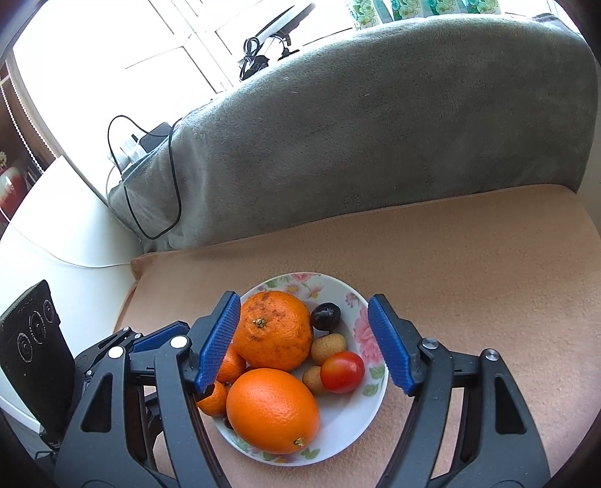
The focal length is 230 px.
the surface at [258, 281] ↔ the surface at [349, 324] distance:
13.9 cm
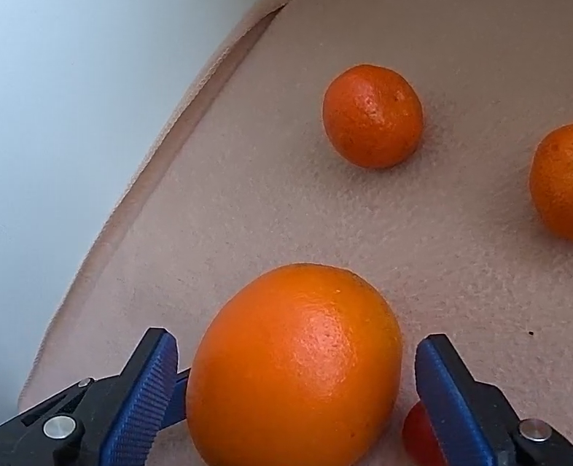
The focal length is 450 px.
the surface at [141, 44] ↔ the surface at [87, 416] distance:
21.8 cm
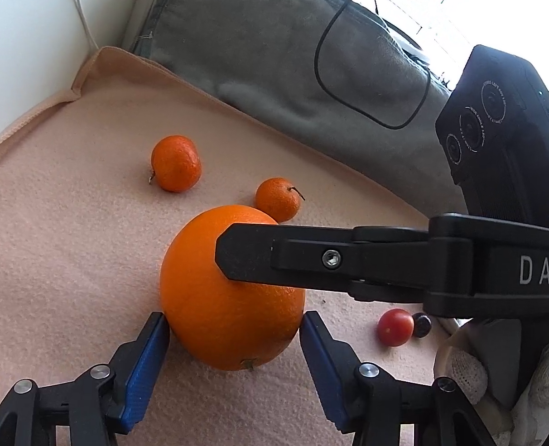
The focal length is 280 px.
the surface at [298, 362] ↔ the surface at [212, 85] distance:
30.0 cm
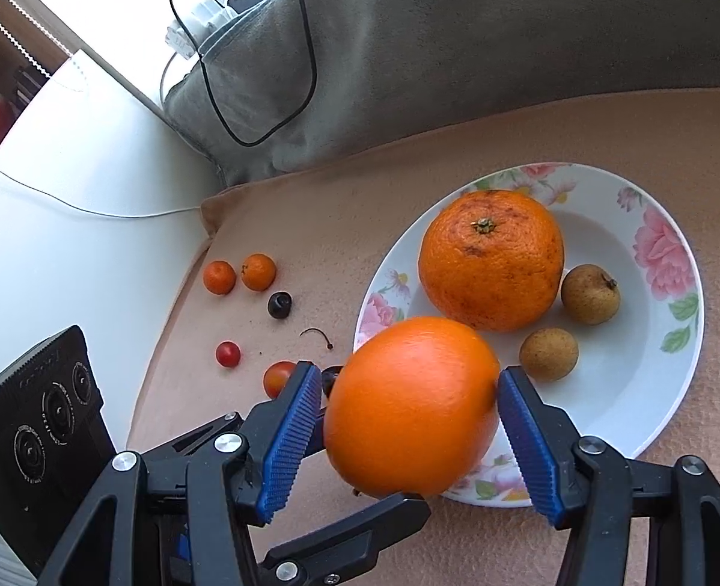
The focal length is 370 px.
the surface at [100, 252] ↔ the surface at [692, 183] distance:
62.3 cm
